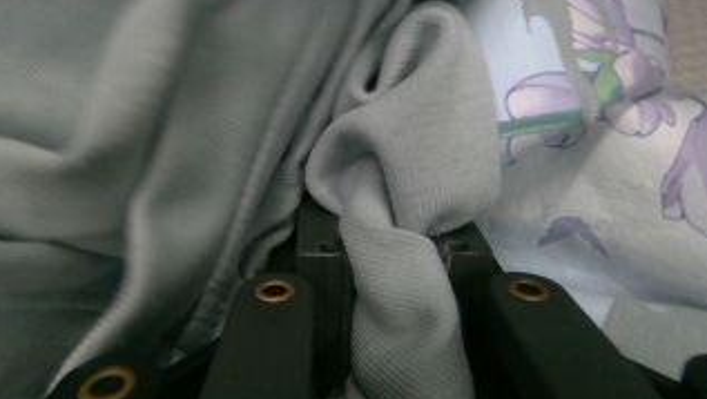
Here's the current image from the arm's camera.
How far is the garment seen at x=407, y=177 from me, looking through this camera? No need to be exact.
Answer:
8 centimeters
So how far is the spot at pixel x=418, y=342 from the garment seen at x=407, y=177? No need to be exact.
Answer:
3 centimeters
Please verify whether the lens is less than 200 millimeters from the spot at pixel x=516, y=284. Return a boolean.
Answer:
True
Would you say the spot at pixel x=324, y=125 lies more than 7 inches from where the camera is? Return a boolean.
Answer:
False
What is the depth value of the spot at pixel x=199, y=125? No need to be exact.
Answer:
8 centimeters
